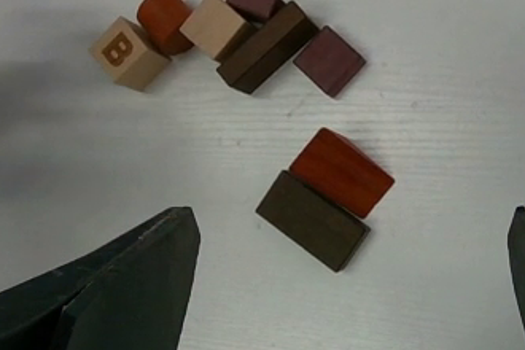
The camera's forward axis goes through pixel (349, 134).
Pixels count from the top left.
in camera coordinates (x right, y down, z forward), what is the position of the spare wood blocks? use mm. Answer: (-45, -48, 349)
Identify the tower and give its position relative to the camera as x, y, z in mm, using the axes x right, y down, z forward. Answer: (-12, 34, 347)
